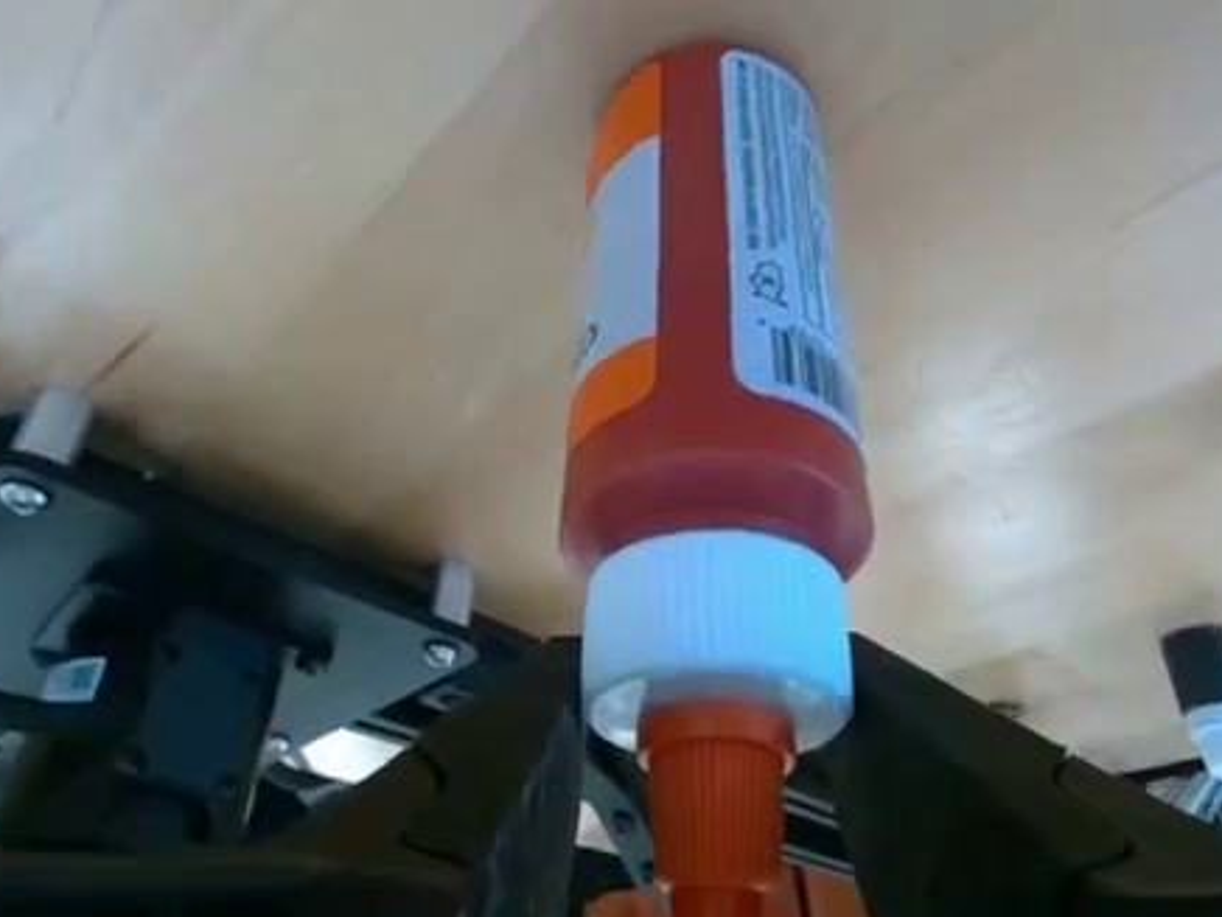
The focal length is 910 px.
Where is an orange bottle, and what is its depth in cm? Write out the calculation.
Position in the image: (704, 309)
Endpoints: (561, 525), (873, 525)
Span in pixels = 873 − 561 = 312 px
Actual span ≈ 3.3 cm
Depth = focal length × actual span / span in pixels = 910 × 3.3 / 312 = 9.6 cm
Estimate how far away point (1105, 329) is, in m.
0.170
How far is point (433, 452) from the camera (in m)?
0.203
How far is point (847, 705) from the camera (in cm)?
8.8
